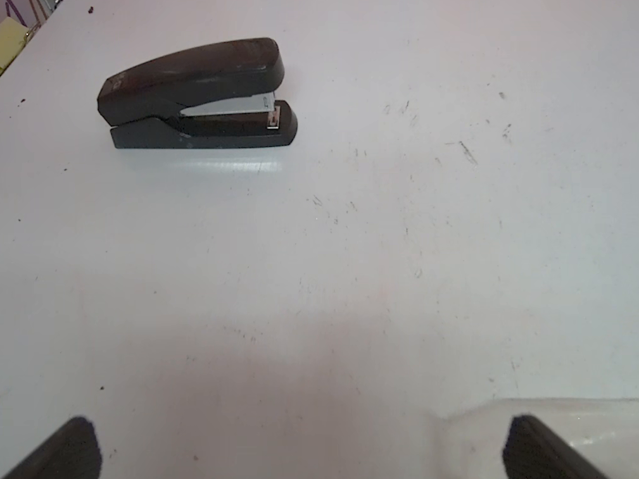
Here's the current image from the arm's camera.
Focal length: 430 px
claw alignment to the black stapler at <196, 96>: left by 51 mm, then up by 36 mm
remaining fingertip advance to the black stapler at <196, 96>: 150 mm
